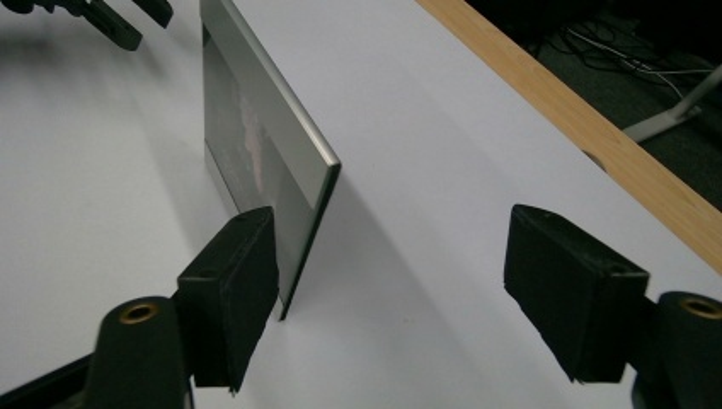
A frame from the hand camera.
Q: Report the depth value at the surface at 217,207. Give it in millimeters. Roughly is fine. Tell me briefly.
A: Estimated at 301 mm.
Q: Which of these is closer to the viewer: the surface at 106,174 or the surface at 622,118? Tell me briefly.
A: I'd say the surface at 106,174.
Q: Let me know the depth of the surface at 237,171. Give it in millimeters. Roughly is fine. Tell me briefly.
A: Roughly 250 mm.
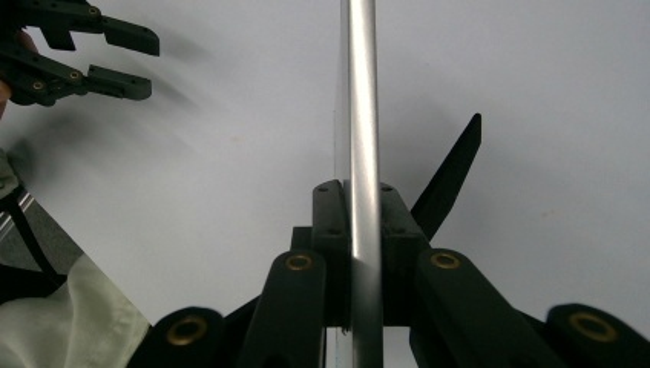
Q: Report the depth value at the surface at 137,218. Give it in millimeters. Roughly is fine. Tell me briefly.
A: Estimated at 300 mm.
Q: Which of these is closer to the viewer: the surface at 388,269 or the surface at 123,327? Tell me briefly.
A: I'd say the surface at 388,269.
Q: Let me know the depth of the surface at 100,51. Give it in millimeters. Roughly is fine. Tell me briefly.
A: Roughly 348 mm.
